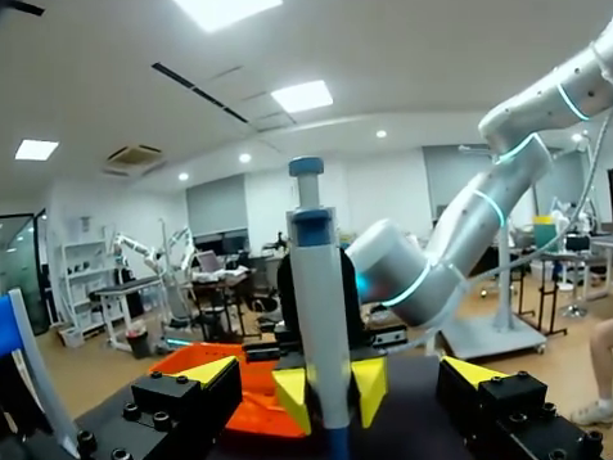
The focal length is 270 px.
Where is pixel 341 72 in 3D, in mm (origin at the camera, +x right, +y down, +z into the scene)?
(305, -1620, 2442)

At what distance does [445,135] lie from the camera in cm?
414.5

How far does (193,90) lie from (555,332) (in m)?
4.021

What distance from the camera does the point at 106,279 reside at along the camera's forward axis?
3.895m

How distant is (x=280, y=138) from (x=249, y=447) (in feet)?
13.343

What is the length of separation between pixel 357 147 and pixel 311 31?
123.88 inches

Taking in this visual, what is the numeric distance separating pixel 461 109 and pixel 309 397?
13.362 feet

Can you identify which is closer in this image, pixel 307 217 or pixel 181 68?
pixel 307 217

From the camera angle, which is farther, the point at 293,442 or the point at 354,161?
the point at 354,161

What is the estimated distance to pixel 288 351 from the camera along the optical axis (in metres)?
0.193

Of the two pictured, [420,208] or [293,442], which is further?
[420,208]

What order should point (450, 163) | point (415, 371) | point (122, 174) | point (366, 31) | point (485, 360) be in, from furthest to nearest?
point (450, 163) → point (122, 174) → point (366, 31) → point (485, 360) → point (415, 371)

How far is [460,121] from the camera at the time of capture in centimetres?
340.4

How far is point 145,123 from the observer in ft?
8.877

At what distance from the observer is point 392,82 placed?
2638 mm

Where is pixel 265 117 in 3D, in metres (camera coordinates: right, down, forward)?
(-0.567, -1.495, 3.385)

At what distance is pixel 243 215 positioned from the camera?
5.695m

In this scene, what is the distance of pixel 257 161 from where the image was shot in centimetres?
503.1

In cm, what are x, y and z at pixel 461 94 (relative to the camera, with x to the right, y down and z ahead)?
(187.9, -179.1, 273.8)

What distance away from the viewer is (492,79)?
87.12 inches

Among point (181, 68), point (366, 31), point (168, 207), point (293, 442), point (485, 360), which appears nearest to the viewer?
point (293, 442)

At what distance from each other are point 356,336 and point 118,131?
3.644m

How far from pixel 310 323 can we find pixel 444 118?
417.6 cm
